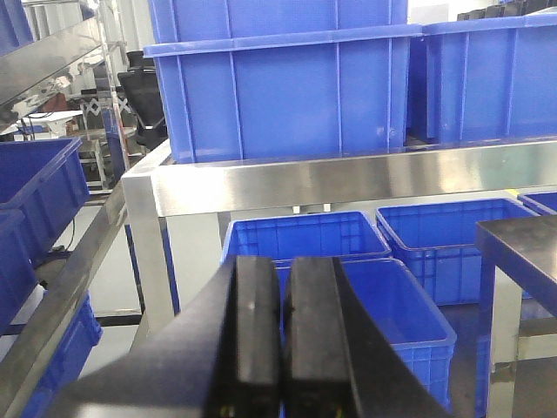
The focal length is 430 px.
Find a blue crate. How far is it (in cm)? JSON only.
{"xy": [310, 95], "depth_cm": 56.0}
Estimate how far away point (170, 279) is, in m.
0.575
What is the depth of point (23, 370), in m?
0.681
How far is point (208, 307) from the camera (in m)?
0.089
